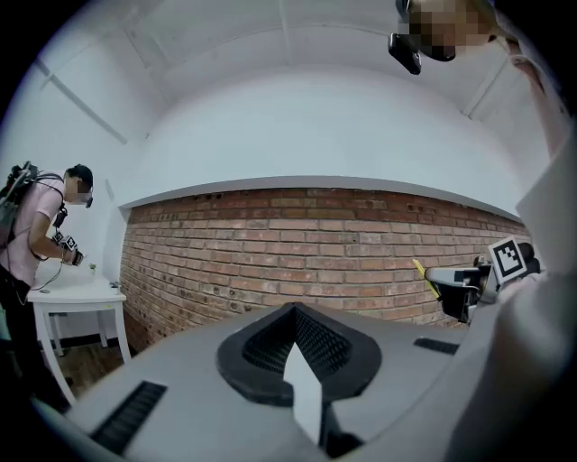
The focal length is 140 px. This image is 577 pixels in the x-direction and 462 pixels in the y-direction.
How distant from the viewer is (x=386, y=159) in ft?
1.666

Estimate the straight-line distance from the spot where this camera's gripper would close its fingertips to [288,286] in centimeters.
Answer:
49.9

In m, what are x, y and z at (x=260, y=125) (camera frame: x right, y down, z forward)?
(-0.175, -0.612, 0.652)

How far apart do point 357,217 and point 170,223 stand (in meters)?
1.146

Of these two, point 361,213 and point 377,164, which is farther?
point 361,213

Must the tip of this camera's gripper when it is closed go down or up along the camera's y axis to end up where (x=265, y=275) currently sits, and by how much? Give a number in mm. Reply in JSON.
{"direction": "down", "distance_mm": 143}

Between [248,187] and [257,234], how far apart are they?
0.239 m

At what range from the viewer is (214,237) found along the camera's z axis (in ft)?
2.225

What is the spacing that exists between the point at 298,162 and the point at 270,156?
144 mm

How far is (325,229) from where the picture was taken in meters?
0.613

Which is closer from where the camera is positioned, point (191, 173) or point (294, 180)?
point (294, 180)

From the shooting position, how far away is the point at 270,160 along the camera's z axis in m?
0.575

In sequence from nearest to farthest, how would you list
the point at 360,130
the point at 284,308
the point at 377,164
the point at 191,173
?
the point at 284,308, the point at 377,164, the point at 360,130, the point at 191,173

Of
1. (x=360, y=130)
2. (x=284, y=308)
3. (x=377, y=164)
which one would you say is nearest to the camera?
(x=284, y=308)

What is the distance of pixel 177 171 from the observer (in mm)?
666

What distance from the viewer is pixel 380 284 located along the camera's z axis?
0.520 metres

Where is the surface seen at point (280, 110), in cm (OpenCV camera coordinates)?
(-6.1, -75.3, 67.0)

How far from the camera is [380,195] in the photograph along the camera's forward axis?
615mm

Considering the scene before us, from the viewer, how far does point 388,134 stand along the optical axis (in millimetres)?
540

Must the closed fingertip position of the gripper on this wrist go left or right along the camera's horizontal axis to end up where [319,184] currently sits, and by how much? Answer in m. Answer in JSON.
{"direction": "right", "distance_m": 0.123}

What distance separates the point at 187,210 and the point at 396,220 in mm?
1212

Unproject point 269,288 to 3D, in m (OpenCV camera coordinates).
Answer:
(-0.097, 0.251, 0.581)

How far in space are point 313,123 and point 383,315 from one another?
1.009 m

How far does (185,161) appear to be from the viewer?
0.679m

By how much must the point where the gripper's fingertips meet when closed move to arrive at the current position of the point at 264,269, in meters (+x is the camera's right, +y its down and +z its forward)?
(-0.127, 0.115, 0.495)

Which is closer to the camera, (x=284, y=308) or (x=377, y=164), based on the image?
(x=284, y=308)

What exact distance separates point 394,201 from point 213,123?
127.3 cm
